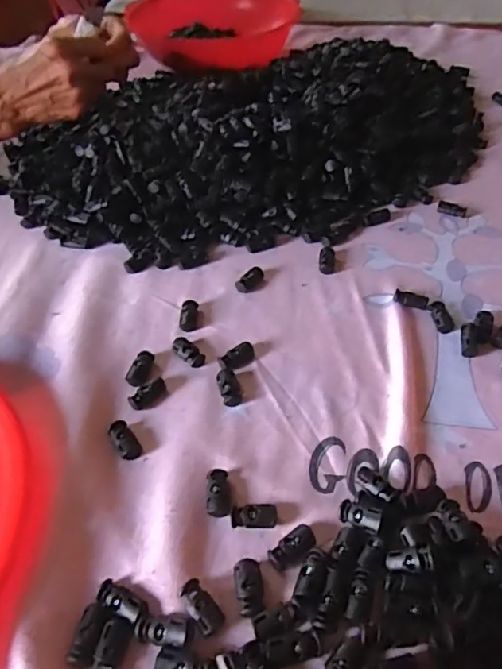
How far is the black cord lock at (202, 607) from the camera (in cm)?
27.8
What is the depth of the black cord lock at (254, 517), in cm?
31.5
